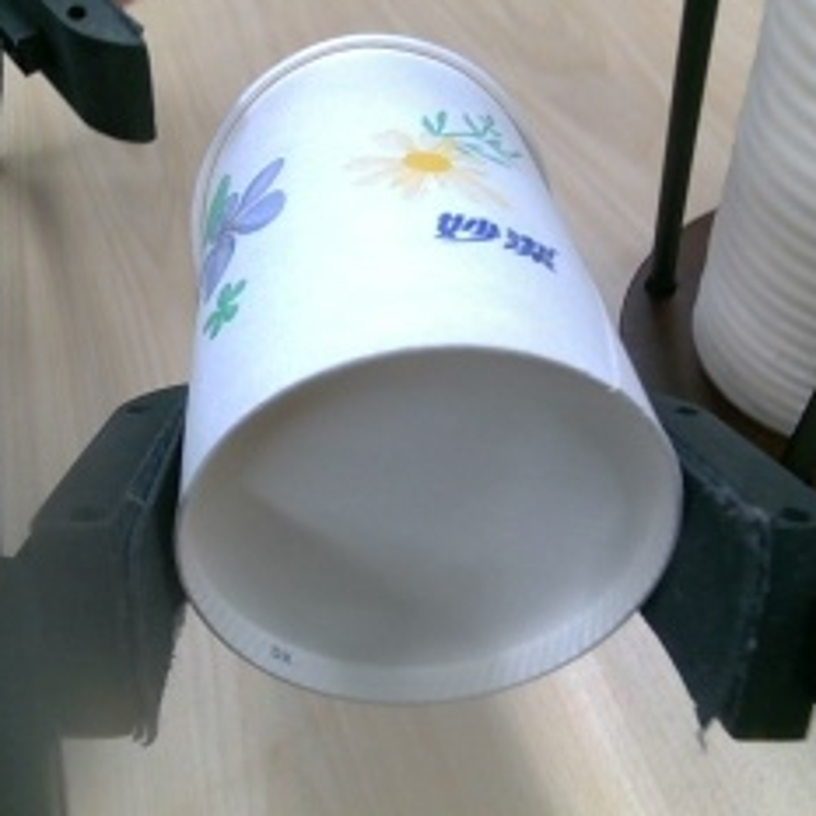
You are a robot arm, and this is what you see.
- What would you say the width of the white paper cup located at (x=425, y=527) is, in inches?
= 1.6
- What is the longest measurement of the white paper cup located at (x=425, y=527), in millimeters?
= 83
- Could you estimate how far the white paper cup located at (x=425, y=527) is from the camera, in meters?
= 0.072
